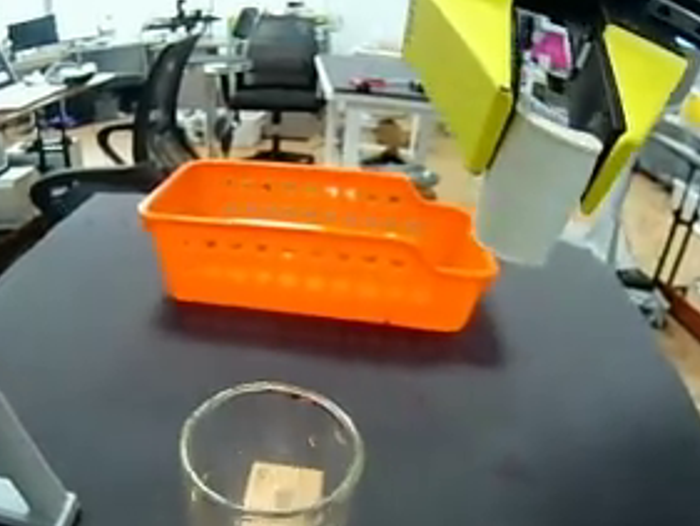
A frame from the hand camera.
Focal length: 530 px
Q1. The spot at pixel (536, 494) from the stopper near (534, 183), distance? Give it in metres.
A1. That's roughly 0.275 metres.

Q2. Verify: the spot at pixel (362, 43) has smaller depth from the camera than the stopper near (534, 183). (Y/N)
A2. N.

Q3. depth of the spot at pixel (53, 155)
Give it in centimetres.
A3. 228.3 centimetres, roughly.

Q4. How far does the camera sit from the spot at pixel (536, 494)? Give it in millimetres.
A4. Roughly 303 millimetres.

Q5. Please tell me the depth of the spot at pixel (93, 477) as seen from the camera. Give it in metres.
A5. Maybe 0.272 metres.

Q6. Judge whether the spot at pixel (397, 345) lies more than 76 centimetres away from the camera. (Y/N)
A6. N.

